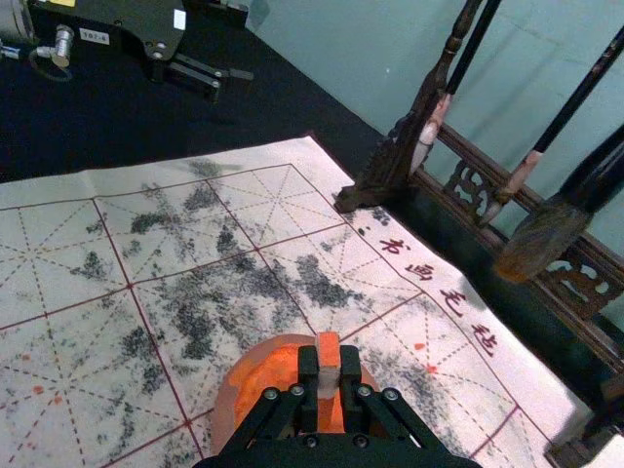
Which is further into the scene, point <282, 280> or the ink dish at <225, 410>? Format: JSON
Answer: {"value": "point <282, 280>"}
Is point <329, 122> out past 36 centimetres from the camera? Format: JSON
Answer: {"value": true}
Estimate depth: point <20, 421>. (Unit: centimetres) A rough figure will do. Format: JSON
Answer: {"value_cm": 19}
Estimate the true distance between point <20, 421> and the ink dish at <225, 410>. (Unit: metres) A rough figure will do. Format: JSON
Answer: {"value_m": 0.10}
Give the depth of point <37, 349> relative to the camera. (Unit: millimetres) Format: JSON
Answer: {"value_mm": 218}
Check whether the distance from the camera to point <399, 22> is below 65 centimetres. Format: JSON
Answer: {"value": true}
